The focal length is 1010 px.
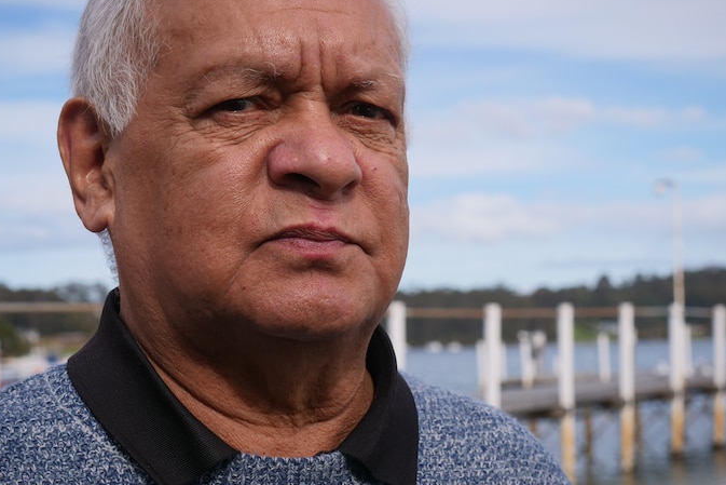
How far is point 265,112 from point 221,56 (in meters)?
0.10

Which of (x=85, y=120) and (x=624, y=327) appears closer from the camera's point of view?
(x=85, y=120)

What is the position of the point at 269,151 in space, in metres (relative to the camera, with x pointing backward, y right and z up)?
(-1.35, -0.13, 0.12)

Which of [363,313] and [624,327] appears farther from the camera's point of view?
[624,327]

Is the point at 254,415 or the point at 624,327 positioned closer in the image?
the point at 254,415

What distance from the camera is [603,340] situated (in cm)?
2883

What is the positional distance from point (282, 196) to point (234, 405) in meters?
0.32

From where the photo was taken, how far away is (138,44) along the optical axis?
1414 mm

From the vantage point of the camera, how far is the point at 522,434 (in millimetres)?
1833

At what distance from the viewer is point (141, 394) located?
140 centimetres

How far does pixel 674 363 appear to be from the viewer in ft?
68.7

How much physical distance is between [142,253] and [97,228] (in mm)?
116

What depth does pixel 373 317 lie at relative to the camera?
1.44 m

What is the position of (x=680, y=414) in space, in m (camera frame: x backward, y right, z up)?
(-21.04, 6.55, -3.54)

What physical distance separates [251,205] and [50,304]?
6.08m

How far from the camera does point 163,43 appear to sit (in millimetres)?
1386

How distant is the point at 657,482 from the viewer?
1882 cm

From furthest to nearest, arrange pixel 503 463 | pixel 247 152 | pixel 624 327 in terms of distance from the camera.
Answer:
pixel 624 327 > pixel 503 463 > pixel 247 152

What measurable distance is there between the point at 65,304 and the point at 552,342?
42.7 metres

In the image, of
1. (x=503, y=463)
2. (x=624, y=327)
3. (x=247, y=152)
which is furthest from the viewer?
(x=624, y=327)

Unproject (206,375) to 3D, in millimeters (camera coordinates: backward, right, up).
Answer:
(-1434, -222, -188)

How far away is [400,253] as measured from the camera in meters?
1.48

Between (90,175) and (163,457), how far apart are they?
433 mm
